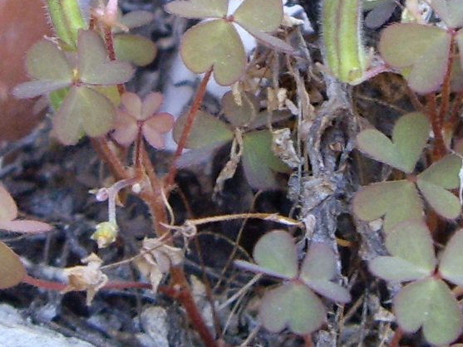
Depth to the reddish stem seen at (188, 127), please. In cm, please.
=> 9.2
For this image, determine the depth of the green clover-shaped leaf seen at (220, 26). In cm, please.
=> 9.0
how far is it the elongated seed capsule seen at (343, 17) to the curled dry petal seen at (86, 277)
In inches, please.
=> 1.3
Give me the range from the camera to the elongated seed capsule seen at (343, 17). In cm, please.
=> 8.9
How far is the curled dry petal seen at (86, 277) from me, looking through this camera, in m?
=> 0.087
